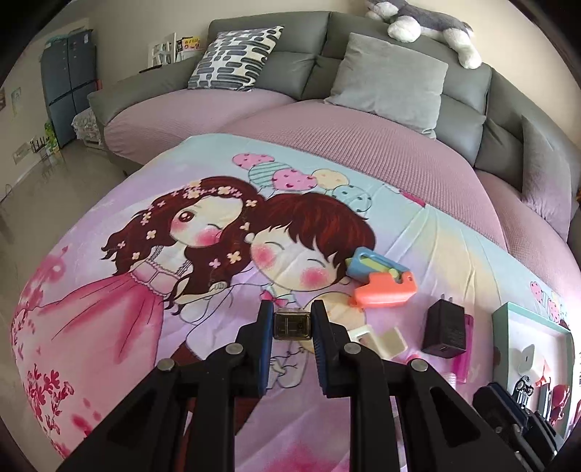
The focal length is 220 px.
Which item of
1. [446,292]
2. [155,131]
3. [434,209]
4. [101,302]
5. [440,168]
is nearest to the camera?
[101,302]

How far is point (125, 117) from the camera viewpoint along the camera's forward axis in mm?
629

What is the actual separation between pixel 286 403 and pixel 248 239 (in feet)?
0.532

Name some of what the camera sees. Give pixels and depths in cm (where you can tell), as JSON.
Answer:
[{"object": "small gold patterned lighter", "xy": [291, 324], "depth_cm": 11.3}, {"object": "cartoon-print sheet", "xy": [145, 290], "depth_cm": 18.4}, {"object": "plain grey cushion", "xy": [390, 78], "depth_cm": 52.3}, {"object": "grey sofa", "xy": [461, 125], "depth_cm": 56.5}, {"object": "patterned cushion", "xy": [236, 58]}, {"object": "plush toy", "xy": [425, 25]}]

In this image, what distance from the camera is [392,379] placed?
6.5cm

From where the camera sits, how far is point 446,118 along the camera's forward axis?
1.867ft

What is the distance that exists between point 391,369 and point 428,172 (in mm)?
479

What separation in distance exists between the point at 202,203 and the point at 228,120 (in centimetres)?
42.0

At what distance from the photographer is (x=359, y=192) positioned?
304mm

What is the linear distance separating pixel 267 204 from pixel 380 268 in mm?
150

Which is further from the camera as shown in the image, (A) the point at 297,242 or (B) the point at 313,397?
(A) the point at 297,242

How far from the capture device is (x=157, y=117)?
579mm

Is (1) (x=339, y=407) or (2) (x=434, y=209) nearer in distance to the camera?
(1) (x=339, y=407)

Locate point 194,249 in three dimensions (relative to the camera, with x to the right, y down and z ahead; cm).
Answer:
(-9.9, 0.0, 21.9)

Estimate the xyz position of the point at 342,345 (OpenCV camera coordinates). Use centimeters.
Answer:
(2.1, 3.9, 8.3)

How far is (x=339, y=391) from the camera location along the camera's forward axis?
6.6 centimetres

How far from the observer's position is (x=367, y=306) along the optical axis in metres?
0.192

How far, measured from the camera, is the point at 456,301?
0.204 m
